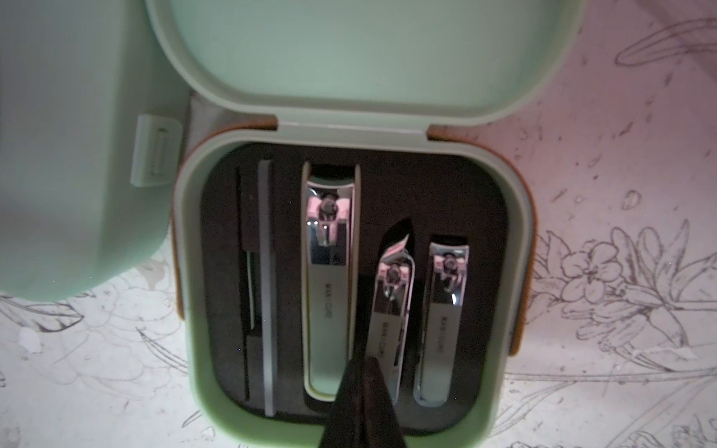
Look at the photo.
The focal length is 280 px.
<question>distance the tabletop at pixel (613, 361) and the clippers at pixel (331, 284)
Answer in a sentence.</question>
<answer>Measured point to point, the tabletop at pixel (613, 361) and the clippers at pixel (331, 284) are 0.114 metres apart.</answer>
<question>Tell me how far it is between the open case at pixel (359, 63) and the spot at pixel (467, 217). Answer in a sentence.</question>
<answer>The open case at pixel (359, 63) and the spot at pixel (467, 217) sit about 0.053 metres from each other.</answer>
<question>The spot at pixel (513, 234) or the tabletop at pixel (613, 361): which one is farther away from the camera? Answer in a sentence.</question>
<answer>Between the spot at pixel (513, 234) and the tabletop at pixel (613, 361), the more distant from the lens is the tabletop at pixel (613, 361).</answer>
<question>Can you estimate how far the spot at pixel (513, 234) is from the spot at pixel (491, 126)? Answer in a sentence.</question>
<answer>The direct distance between the spot at pixel (491, 126) and the spot at pixel (513, 234) works out to 0.034 metres.</answer>
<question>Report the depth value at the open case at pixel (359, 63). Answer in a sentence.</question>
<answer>The camera sees the open case at pixel (359, 63) at a depth of 0.075 metres.</answer>
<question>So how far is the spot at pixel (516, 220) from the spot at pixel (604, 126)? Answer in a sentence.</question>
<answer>In the real scene, the spot at pixel (516, 220) and the spot at pixel (604, 126) are separated by 0.044 metres, point to point.</answer>
